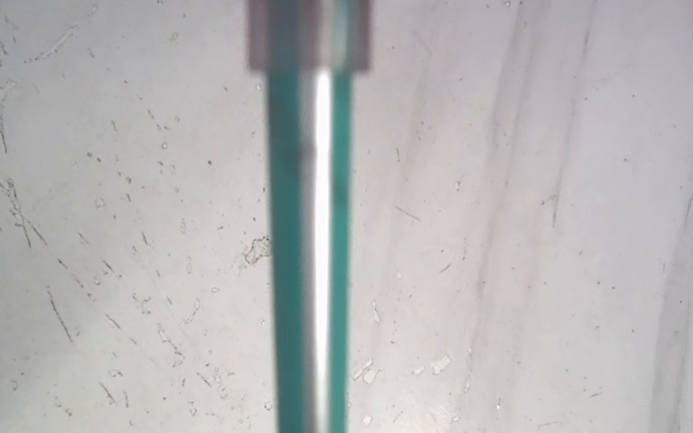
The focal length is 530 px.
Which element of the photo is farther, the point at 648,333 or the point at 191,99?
the point at 648,333

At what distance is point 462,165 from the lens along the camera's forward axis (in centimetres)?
27.4

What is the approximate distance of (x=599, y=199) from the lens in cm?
29.8

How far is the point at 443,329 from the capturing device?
0.25 m

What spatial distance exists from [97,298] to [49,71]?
0.285ft

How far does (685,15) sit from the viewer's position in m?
0.35

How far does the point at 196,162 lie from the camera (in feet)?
0.76

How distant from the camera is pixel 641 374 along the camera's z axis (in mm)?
284

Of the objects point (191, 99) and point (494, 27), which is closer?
point (191, 99)

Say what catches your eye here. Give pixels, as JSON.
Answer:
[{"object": "green pencil", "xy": [306, 339]}]

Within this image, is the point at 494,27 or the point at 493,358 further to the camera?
the point at 494,27

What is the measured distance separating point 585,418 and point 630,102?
0.544ft

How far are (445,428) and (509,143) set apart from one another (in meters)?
0.14

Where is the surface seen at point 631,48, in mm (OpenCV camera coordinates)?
(159, -85, 326)

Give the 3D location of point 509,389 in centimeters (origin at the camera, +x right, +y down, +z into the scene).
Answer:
(8.0, 8.1, 25.6)

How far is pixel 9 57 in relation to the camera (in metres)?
0.22

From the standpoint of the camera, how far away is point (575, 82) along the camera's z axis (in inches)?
12.13

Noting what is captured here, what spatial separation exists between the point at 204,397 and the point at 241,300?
0.04 metres
